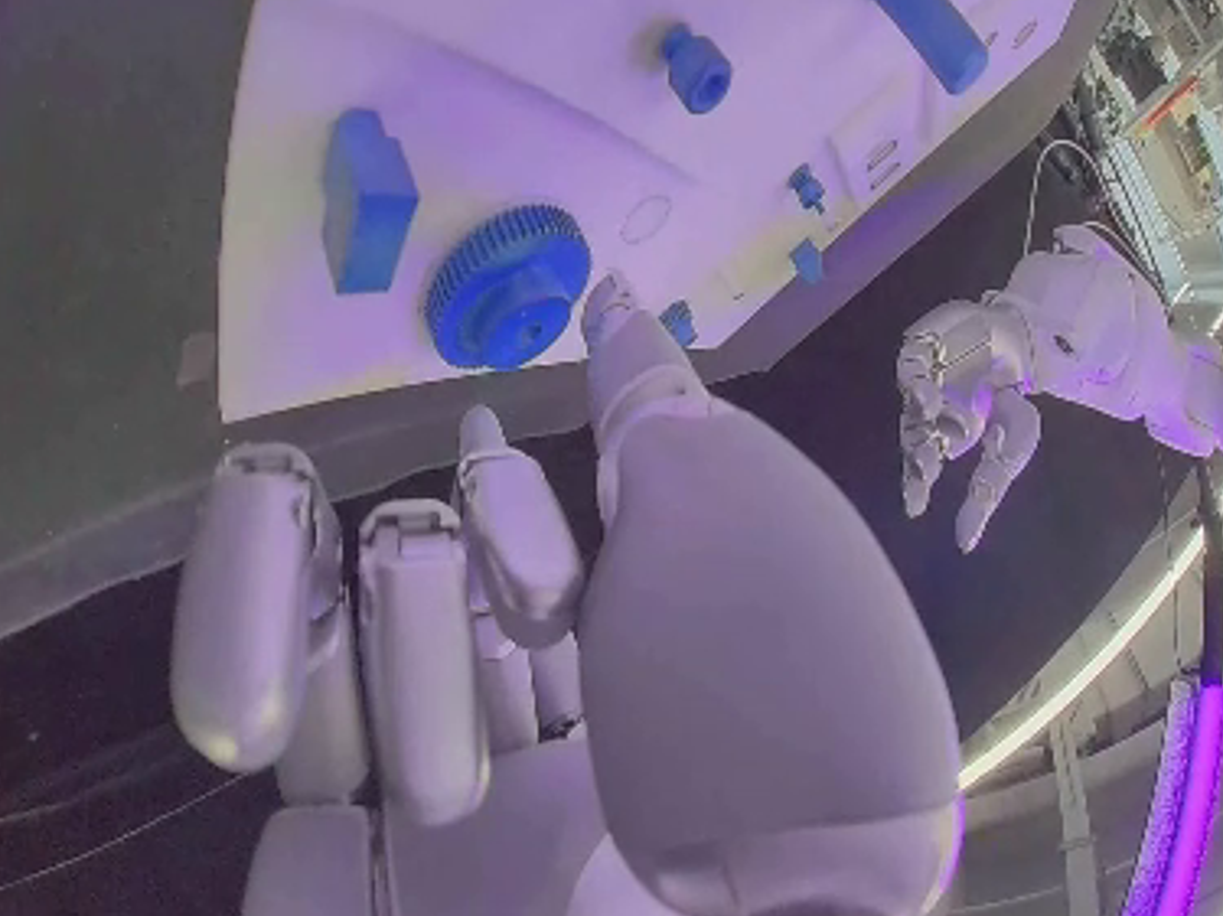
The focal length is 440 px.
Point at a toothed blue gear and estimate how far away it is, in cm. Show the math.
Location: (513, 281)
Edges: (444, 354), (575, 223)
Apparent size = √((575 − 444)² + (354 − 223)²) = 185 px
Actual size ≈ 5.6 cm
Distance = focal length × actual size ÷ apparent size = 440 × 5.6 ÷ 185 = 13.3 cm
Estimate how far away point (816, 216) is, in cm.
28.2
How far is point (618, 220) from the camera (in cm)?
16.6
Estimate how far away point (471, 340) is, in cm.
14.1
